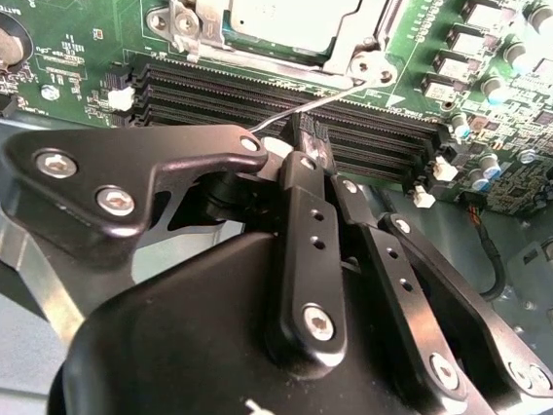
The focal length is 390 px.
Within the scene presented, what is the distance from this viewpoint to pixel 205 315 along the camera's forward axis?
68 mm

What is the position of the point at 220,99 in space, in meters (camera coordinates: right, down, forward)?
(-0.025, -0.049, 0.175)

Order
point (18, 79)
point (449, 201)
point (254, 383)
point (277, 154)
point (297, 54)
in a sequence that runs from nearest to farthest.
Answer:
point (254, 383) < point (277, 154) < point (297, 54) < point (18, 79) < point (449, 201)

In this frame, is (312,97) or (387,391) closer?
(387,391)

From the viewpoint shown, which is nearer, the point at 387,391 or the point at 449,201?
the point at 387,391

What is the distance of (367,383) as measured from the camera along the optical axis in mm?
72

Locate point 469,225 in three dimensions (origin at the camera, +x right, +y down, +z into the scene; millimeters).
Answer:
(106, 10, 212)

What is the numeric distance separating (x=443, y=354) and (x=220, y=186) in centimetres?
7.3

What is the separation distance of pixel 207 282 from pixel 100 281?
0.020 metres

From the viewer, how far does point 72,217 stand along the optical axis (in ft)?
0.229

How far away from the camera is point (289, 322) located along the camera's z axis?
6.6 centimetres

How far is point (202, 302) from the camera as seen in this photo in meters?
0.070

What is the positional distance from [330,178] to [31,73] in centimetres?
14.7

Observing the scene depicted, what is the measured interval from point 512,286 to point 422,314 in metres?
0.131

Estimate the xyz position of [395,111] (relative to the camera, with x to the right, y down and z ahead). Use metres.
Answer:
(0.054, -0.044, 0.176)

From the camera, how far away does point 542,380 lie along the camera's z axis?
0.093 m

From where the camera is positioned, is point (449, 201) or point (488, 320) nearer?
point (488, 320)

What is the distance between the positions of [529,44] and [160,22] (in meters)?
0.144

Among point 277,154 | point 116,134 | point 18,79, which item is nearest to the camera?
point 116,134

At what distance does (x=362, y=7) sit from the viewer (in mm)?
136

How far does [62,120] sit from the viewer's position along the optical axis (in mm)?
196

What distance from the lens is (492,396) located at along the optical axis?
0.296ft

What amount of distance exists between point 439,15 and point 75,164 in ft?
0.445
